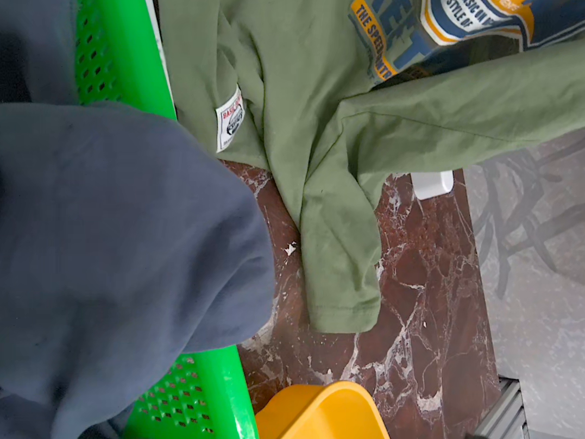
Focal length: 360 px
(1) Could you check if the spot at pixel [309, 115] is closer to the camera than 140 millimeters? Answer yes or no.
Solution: No.
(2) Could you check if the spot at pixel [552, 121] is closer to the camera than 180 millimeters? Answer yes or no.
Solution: No.
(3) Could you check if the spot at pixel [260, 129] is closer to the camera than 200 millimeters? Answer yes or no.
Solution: No.
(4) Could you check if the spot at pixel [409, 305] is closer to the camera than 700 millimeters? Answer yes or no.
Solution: Yes.
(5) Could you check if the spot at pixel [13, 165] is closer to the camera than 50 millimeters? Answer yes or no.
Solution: No.
